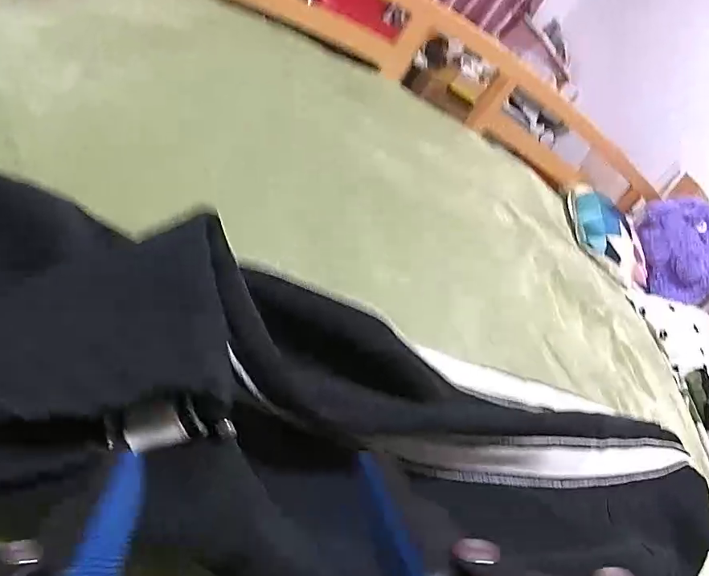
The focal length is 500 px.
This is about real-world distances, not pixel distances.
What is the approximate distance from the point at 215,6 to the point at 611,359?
1018mm

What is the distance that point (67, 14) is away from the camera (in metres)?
0.608

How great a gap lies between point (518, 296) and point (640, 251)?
85.9cm

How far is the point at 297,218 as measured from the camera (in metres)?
0.494

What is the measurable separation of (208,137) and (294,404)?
0.369m

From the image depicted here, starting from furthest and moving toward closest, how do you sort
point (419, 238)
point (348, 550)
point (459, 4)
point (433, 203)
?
1. point (459, 4)
2. point (433, 203)
3. point (419, 238)
4. point (348, 550)

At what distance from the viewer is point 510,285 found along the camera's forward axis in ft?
2.295

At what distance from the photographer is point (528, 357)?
58.0cm

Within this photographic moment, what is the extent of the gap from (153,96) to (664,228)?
4.861ft

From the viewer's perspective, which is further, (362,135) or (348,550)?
(362,135)

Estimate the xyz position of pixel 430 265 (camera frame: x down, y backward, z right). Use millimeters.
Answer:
(-27, -590, 91)

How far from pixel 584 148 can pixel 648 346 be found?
1.320m

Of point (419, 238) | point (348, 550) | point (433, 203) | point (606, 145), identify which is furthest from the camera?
point (606, 145)

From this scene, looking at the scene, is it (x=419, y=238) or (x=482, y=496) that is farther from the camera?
(x=419, y=238)

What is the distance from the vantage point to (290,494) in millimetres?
250

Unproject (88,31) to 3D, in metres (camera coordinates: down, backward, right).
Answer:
(-0.395, -0.587, -0.367)

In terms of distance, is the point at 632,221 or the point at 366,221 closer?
the point at 366,221

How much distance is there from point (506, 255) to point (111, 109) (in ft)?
1.989

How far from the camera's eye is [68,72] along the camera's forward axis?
47.6 cm

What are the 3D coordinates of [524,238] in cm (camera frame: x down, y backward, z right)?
(-9.7, -90.8, 32.8)

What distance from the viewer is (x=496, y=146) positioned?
4.214 ft

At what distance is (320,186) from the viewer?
1.891 feet

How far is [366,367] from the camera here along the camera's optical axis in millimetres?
333
